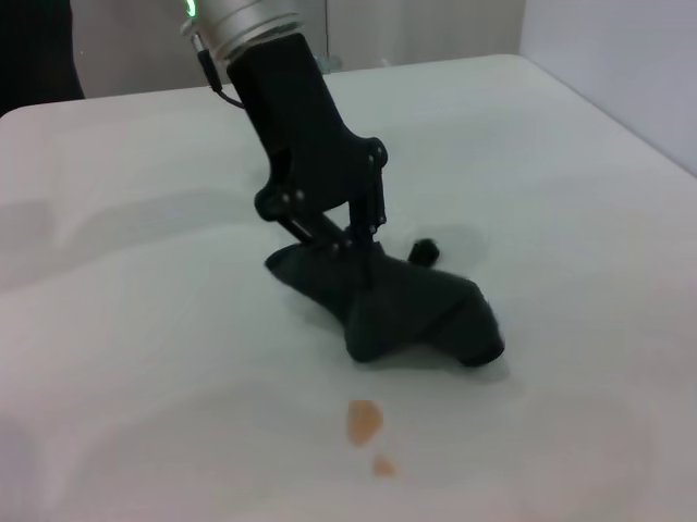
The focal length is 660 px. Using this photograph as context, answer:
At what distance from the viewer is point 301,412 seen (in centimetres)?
36.1

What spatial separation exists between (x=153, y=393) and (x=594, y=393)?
0.817ft

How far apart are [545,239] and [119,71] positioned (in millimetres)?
1545

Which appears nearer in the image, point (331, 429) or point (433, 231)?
point (331, 429)

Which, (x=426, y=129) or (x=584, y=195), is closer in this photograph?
(x=584, y=195)

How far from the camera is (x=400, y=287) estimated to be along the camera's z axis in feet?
1.212

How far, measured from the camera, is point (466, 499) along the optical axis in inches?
12.62

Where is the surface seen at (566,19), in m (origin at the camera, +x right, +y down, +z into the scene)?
(0.225, -0.261, 0.711)

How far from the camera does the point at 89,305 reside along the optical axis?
1.418 feet

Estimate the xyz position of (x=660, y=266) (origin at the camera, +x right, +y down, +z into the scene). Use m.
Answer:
(0.216, 0.003, 0.472)

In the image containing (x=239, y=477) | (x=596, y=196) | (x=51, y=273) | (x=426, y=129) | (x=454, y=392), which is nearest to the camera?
(x=239, y=477)

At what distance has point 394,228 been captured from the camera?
1.656ft

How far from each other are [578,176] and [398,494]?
35.6 centimetres

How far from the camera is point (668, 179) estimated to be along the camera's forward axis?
0.571 metres

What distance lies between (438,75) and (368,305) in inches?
17.73

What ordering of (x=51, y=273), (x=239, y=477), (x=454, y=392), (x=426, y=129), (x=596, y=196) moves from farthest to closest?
(x=426, y=129)
(x=596, y=196)
(x=51, y=273)
(x=454, y=392)
(x=239, y=477)

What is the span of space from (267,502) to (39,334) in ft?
0.629

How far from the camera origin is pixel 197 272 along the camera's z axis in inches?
18.14

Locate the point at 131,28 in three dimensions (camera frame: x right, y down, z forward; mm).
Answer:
(-568, -593, 1681)

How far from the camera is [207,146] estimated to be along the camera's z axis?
23.98 inches

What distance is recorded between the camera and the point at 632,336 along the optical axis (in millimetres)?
414

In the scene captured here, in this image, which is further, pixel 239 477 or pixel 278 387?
pixel 278 387

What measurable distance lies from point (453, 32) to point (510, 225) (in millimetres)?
873
